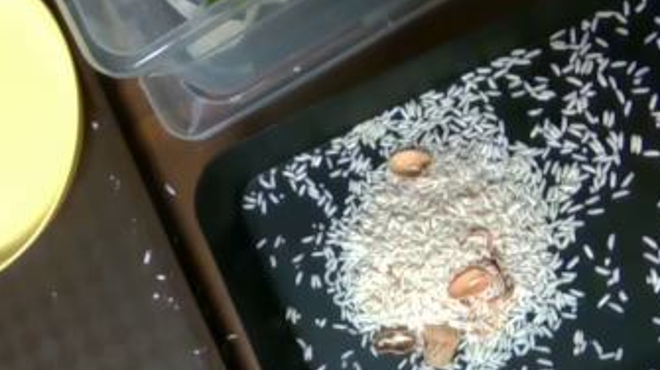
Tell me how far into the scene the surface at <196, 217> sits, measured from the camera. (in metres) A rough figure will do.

0.32 metres.

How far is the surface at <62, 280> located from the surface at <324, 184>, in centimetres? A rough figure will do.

15 centimetres.

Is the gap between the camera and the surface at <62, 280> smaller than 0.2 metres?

No.

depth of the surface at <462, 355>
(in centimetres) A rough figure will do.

30 centimetres.

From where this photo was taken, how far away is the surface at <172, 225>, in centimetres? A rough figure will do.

32 centimetres.

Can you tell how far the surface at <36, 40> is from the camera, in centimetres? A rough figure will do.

34 centimetres.

